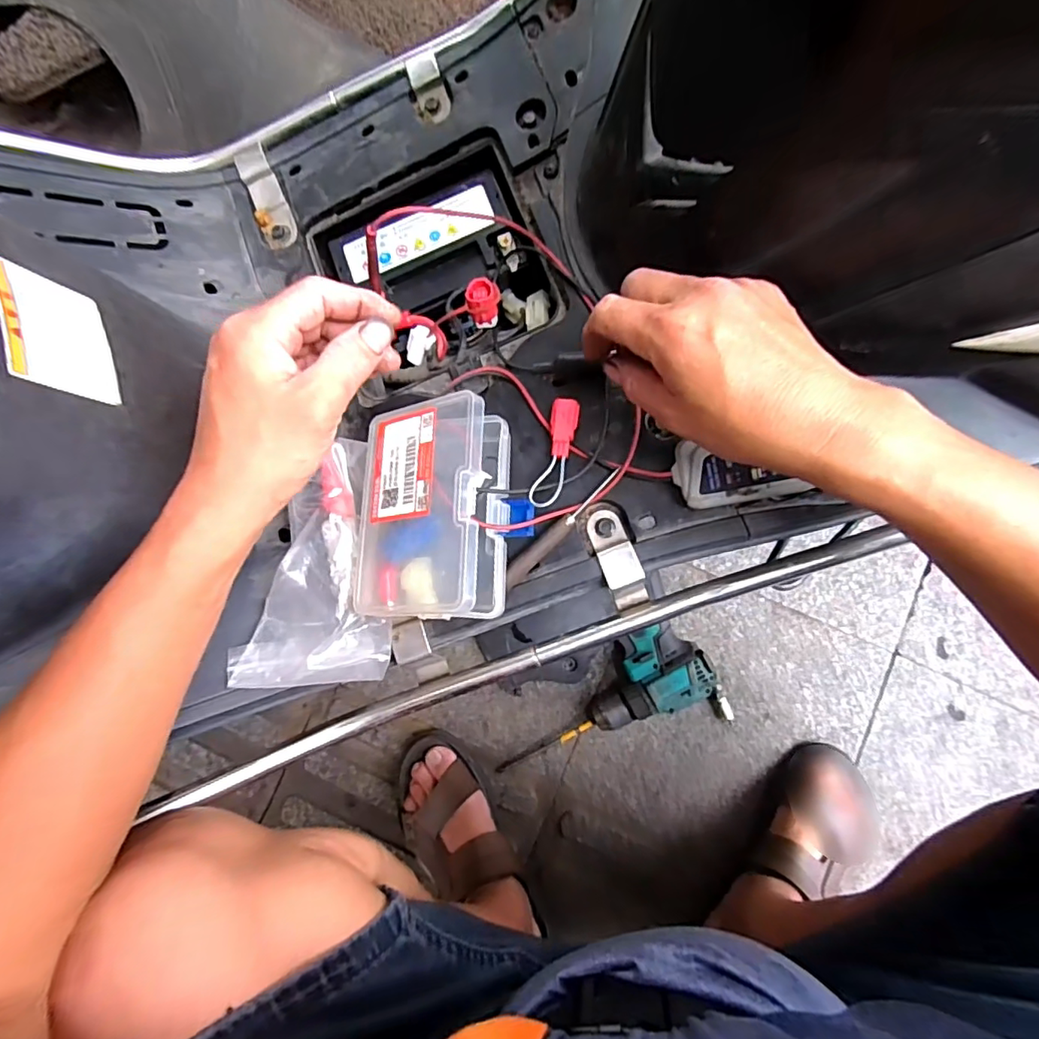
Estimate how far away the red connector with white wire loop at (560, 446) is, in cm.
37.2
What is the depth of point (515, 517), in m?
0.371
